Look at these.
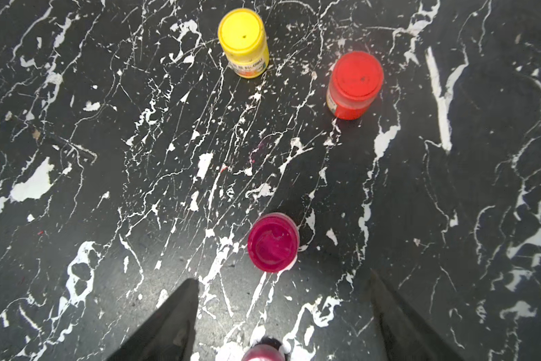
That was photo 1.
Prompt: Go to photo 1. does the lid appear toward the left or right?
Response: Right

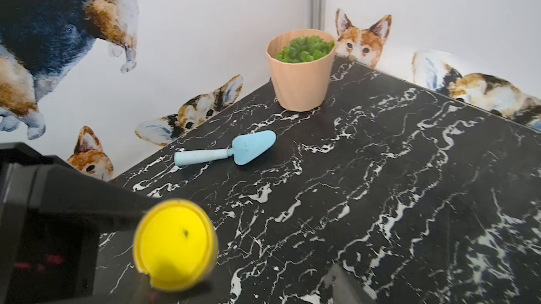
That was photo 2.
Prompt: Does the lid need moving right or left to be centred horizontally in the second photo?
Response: Right

